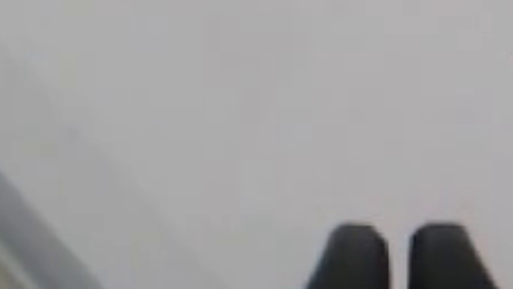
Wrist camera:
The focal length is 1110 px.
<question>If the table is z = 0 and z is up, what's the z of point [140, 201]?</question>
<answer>It's 0.0 centimeters up.</answer>
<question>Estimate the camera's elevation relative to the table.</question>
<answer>It's 35.0 centimeters up.</answer>
